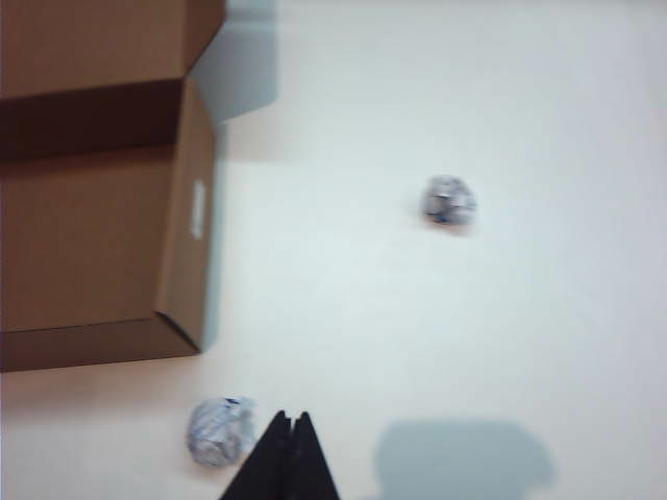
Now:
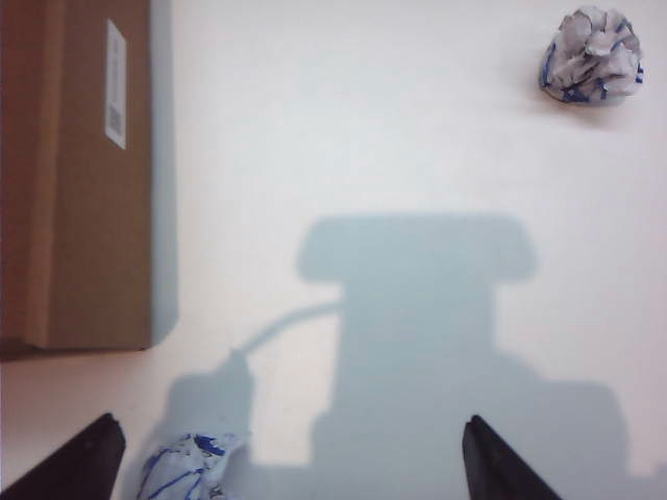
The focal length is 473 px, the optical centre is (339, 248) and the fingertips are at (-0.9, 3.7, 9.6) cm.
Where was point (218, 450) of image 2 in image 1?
[237, 402]
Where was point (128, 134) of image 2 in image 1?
[202, 233]
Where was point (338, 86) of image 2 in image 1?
[313, 213]
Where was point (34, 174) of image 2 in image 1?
[163, 242]
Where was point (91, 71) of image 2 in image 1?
[188, 200]
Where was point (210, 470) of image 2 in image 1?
[233, 408]
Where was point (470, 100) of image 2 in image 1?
[386, 221]
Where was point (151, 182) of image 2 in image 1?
[209, 263]
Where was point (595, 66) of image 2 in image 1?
[444, 201]
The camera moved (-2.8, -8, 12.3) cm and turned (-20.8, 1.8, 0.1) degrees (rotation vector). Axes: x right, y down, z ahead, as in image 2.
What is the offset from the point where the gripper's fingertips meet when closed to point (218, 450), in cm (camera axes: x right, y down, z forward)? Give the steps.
Match in image 1: (237, 402)
Lens distortion: small
With the camera's turn undone = (237, 402) rotated by (20.8, -1.8, -0.1) degrees = (227, 226)
Disparity in y = 226 - 450 = -224 px
Pixels from centre = 226 - 248 = -22 px
Depth = (focal length · move down - pixels from centre · move ahead) / disparity = (473 · (-8) - (-22) · 12.3) / (-224) = (-3784 - (-270.6)) / (-224) = -3513.4 / (-224) = 15.7 cm
Right of the camera = (x - centre x) · depth / focal length = (218 - 339) · 15.7 / 473 = -4.0 cm
Down from the camera = (y - centre y) · depth / focal length = (450 - 248) · 15.7 / 473 = 6.7 cm
Offset = (right, down, depth) - fingertips = (-4.0, 6.7, 15.7) - (-0.9, 3.7, 9.6) = (-3.1, 3.0, 6.1) cm
If I closed now, would that point be between the fingertips? no
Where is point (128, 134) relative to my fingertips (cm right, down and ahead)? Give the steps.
Match in image 1: (202, 233)
Lens distortion: small
With the camera's turn undone = (202, 233) rotated by (20.8, -1.8, -0.1) degrees = (173, 50)
Disparity in y = 50 - 134 = -84 px
Pixels from centre = 50 - 248 = -198 px
Depth = (focal length · move down - pixels from centre · move ahead) / disparity = (473 · (-8) - (-198) · 12.3) / (-84) = (-3784 - (-2435.4)) / (-84) = -1348.6 / (-84) = 16.1 cm
Right of the camera = (x - centre x) · depth / focal length = (128 - 339) · 16.1 / 473 = -7.2 cm
Down from the camera = (y - centre y) · depth / focal length = (134 - 248) · 16.1 / 473 = -3.9 cm
Offset = (right, down, depth) - fingertips = (-7.2, -3.9, 16.1) - (-0.9, 3.7, 9.6) = (-6.3, -7.6, 6.5) cm
If I closed now, would that point be between the fingertips? no
